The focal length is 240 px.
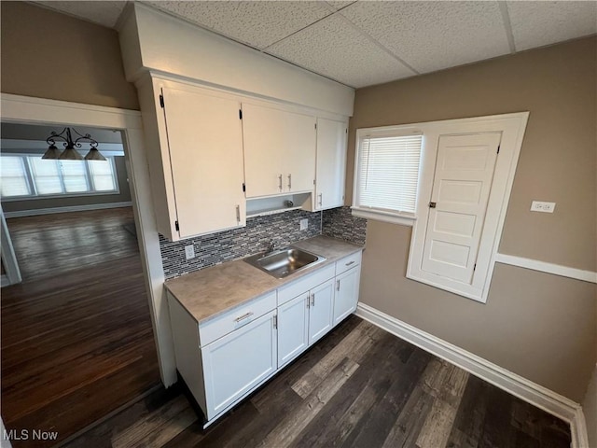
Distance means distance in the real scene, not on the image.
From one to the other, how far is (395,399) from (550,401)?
111 cm

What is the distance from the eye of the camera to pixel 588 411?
5.10 feet

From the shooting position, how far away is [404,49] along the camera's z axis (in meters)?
1.54

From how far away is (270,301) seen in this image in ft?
5.78

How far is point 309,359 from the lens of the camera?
2.22 meters

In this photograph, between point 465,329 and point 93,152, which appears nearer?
point 465,329

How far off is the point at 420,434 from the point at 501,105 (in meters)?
2.37

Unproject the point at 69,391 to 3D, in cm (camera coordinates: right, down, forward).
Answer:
(-184, 135, 191)

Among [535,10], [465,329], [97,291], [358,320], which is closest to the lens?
[535,10]

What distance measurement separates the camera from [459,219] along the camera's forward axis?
1.97 metres

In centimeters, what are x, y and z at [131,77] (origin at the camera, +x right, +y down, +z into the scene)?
(-95, -83, 134)

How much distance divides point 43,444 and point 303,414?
1.70 meters

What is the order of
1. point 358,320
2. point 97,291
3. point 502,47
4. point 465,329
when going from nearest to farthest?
point 502,47, point 465,329, point 358,320, point 97,291

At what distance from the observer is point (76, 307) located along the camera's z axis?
2.99 meters

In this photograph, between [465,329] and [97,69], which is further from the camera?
[465,329]

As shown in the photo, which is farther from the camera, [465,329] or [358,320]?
[358,320]

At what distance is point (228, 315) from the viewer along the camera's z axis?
1521mm

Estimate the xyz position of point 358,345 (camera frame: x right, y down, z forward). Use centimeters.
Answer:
(61, 123, 240)

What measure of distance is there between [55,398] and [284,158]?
262 centimetres

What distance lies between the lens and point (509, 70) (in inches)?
64.2

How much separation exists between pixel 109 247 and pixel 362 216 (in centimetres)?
526

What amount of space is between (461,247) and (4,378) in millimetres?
4005

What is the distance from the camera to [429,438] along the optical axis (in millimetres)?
1607
